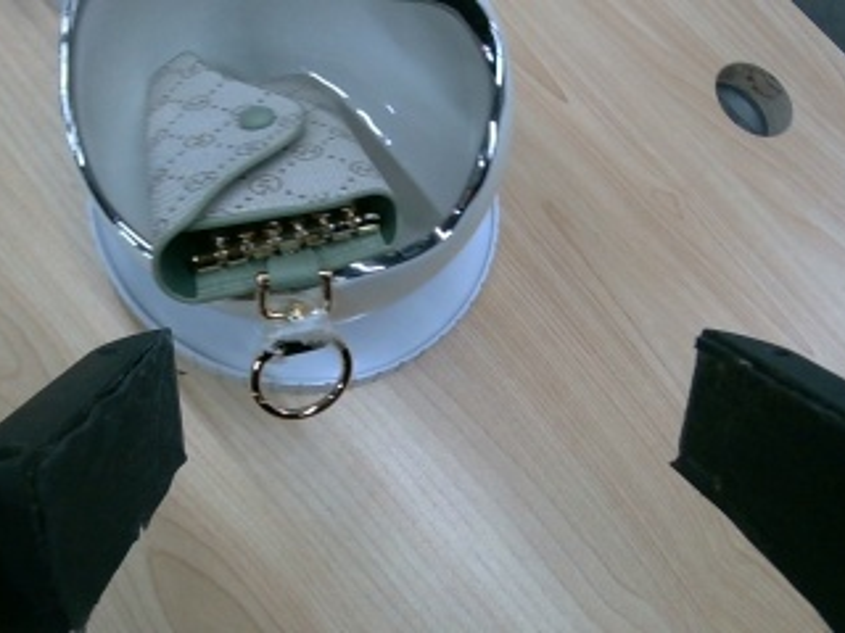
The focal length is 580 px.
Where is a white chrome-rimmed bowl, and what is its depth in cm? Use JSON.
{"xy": [407, 59], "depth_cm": 19.0}
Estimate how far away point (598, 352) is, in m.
0.26
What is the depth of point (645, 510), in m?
0.24
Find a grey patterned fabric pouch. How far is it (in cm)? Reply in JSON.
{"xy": [273, 204], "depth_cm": 14.1}
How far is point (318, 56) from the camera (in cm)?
21.4
